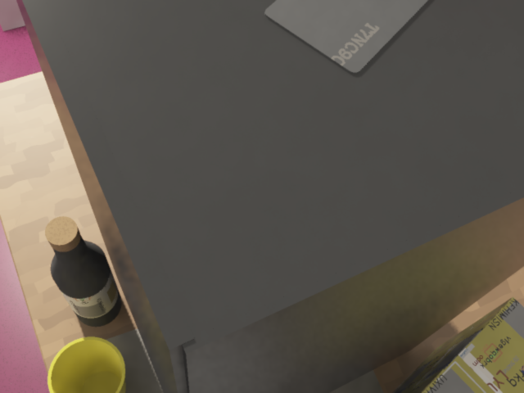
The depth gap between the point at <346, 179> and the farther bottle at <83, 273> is 375 millimetres.
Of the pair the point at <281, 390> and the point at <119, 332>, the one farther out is the point at <119, 332>.
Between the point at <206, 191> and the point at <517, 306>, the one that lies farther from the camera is the point at <517, 306>.
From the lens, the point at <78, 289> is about 627 millimetres away.
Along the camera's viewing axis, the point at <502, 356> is 557 millimetres out.
